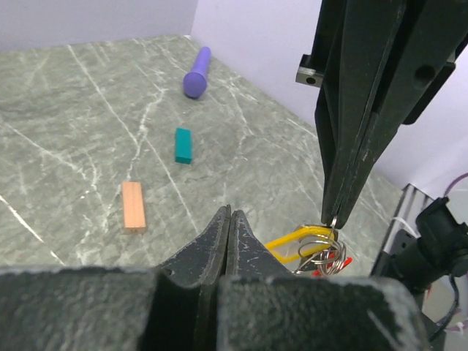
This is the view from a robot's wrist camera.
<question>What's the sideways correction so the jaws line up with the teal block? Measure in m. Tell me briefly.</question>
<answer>0.105 m left to line up with the teal block.</answer>
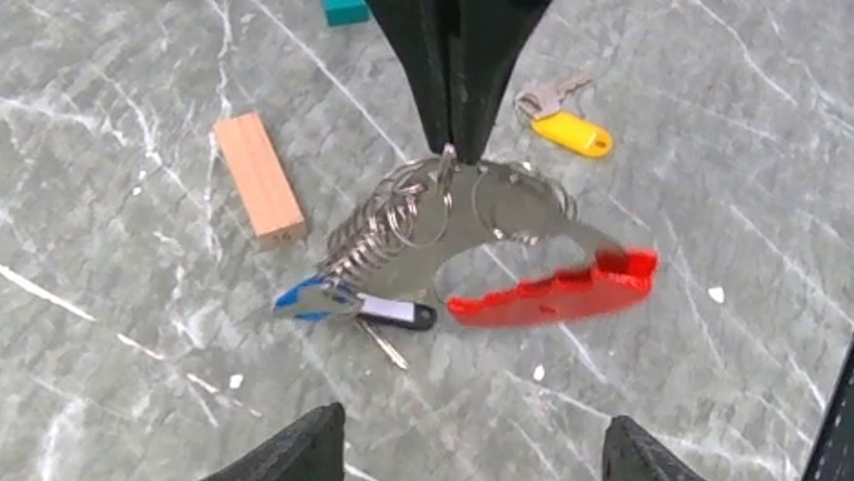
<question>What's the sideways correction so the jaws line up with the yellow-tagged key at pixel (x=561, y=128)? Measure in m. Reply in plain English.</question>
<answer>0.036 m right to line up with the yellow-tagged key at pixel (x=561, y=128).</answer>
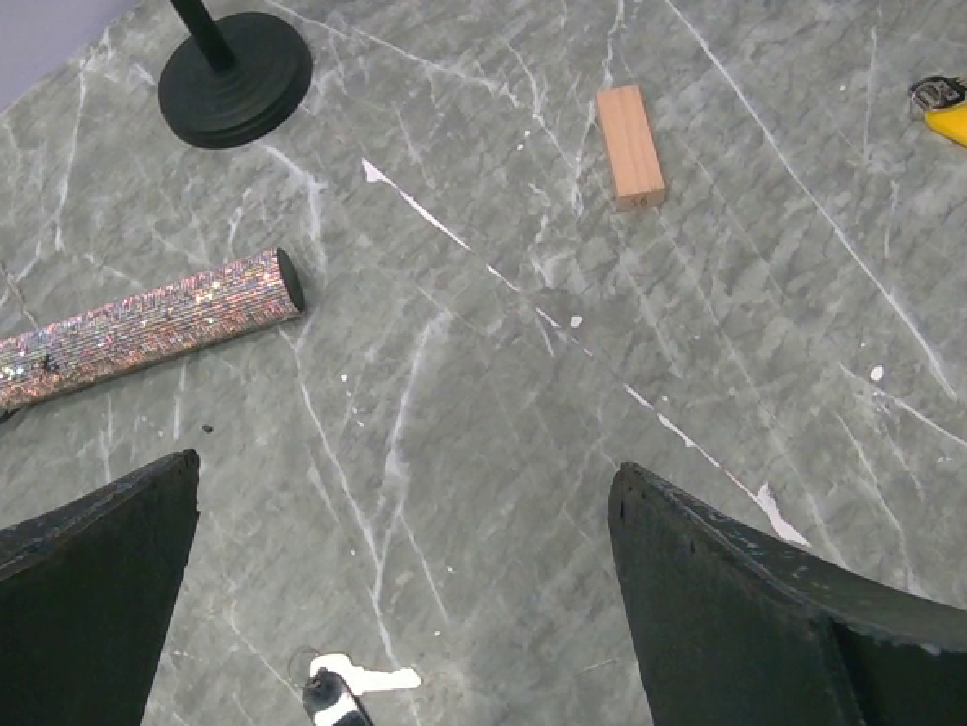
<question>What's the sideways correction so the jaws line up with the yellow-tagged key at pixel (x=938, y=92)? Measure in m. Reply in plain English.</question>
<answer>0.276 m right to line up with the yellow-tagged key at pixel (x=938, y=92).</answer>
